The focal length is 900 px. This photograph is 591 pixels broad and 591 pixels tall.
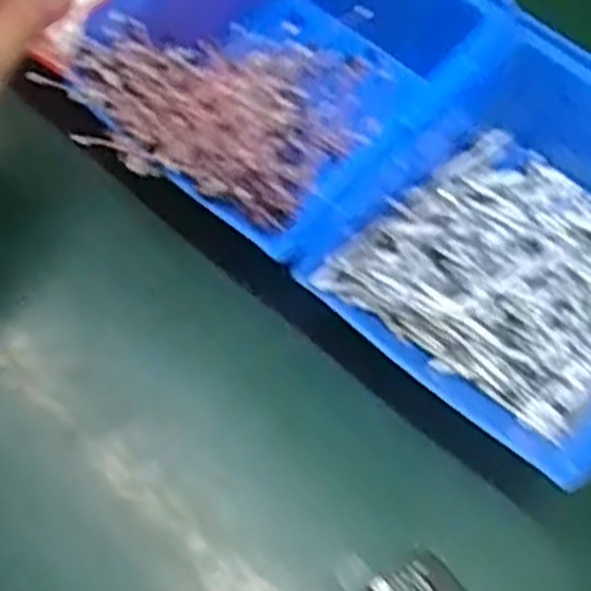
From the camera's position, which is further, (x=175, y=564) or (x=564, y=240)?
(x=564, y=240)

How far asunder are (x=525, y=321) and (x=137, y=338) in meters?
0.152

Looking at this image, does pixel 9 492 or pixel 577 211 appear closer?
pixel 9 492

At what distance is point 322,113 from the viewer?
0.391 meters

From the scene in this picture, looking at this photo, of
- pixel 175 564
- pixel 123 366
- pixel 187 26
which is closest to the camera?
pixel 175 564

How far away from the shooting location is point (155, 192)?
375 mm

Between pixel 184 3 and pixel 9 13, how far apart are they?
0.278 feet

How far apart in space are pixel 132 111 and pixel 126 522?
153mm

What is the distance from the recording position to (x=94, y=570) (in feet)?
1.043

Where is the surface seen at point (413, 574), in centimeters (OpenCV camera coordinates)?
(3.9, 9.1, 29.8)

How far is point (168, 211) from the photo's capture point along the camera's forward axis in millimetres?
381

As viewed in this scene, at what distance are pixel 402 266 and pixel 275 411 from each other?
0.075 m

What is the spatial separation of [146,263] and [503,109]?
0.541 feet

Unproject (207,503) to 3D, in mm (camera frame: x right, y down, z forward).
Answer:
(-33, 77, 331)

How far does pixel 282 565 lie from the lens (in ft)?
1.059

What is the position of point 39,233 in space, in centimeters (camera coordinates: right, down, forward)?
(-11.1, -2.7, 38.3)

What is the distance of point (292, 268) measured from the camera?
0.328 meters

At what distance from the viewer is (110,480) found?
331 mm

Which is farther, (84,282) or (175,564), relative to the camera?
(84,282)

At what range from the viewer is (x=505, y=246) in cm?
36.9

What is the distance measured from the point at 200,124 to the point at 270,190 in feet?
0.126

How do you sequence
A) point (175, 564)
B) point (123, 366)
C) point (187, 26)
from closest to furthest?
point (175, 564) < point (123, 366) < point (187, 26)

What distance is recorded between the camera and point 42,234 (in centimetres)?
38.3
